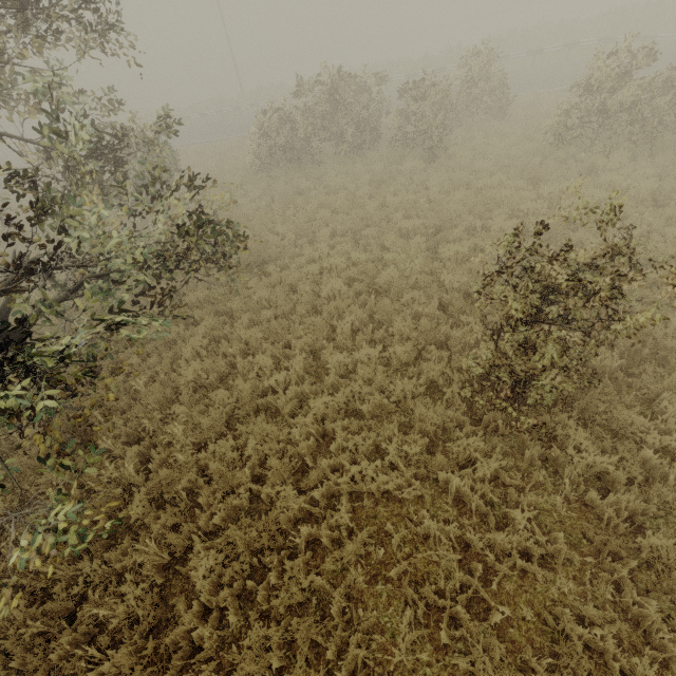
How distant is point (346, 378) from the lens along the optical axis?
6.59 meters

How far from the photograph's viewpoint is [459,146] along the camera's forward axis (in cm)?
1393

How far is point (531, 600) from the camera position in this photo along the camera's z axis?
3.76 metres

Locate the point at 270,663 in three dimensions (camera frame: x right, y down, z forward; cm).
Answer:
(-74, 359, 372)

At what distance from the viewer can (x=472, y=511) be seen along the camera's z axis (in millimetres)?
4500

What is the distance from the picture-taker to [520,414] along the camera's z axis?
4875mm

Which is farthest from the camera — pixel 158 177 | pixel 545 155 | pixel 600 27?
pixel 600 27

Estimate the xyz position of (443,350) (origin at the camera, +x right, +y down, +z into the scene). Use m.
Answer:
(2.00, 0.23, 6.43)

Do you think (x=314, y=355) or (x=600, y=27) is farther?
(x=600, y=27)

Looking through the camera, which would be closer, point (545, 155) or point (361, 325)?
point (361, 325)

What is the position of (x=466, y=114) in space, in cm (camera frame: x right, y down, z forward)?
(644, -1120, 1695)

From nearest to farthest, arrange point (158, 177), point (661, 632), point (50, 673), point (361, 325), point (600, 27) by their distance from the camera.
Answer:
point (661, 632) < point (50, 673) < point (158, 177) < point (361, 325) < point (600, 27)

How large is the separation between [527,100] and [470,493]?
64.5 ft

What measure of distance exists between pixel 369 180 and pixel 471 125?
6858 mm

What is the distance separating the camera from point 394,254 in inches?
336

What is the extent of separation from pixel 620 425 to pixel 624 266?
8.23 ft

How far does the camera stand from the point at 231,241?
6.75 m

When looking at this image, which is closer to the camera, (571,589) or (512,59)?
(571,589)

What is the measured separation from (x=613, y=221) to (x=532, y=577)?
12.8ft

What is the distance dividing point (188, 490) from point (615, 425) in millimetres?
6501

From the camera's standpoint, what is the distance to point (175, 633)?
3.90 meters

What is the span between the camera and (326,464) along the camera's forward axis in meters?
5.16
